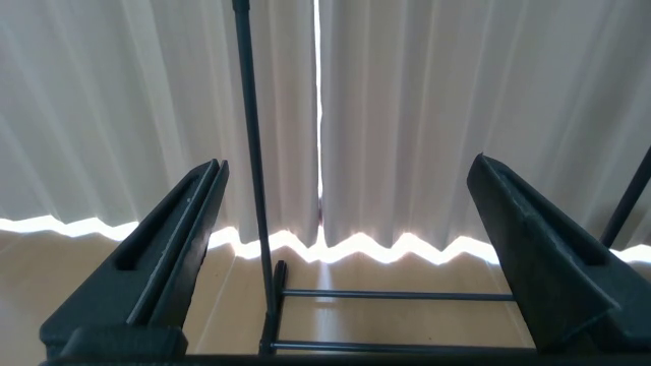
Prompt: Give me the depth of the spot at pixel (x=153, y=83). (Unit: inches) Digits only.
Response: 35.0

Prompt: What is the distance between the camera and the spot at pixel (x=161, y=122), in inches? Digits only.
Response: 37.4

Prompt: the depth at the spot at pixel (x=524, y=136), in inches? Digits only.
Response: 33.5

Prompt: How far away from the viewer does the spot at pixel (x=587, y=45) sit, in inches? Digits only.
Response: 28.4

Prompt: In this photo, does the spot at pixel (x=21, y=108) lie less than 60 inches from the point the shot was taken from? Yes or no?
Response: yes

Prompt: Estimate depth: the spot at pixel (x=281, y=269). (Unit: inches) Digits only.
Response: 39.0

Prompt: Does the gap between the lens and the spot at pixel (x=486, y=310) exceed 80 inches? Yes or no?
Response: no

